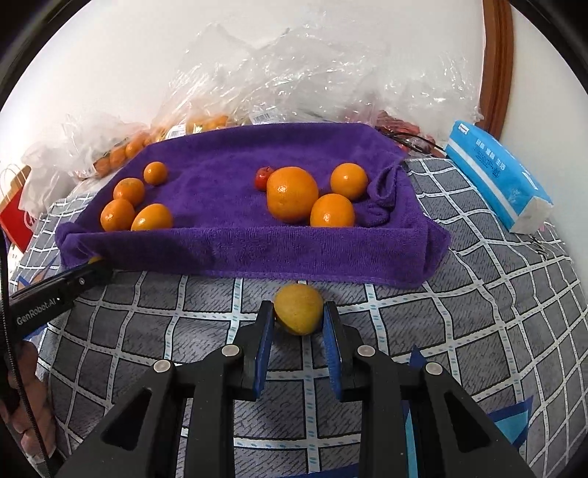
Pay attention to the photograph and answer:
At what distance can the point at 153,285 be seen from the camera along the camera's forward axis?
0.145 m

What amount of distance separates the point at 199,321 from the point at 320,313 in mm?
76

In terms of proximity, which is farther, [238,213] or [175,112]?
[175,112]

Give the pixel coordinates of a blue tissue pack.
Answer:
[496,177]

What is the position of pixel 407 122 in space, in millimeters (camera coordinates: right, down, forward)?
(177, -207, 294)

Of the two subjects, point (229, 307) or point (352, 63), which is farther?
point (352, 63)

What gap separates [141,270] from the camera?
151 millimetres

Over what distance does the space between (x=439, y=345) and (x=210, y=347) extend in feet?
0.434

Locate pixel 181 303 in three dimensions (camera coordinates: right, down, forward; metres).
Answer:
(-0.079, 0.036, 0.136)

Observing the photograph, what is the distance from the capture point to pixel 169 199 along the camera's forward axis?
0.214 metres

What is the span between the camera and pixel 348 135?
9.87 inches

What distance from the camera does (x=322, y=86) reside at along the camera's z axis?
23.8cm

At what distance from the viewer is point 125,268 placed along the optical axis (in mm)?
153

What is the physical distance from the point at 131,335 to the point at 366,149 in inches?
10.81

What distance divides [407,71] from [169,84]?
1.447ft

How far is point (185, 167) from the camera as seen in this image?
10.27 inches

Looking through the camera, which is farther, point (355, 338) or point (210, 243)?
point (210, 243)

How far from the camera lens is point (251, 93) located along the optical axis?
28.7cm
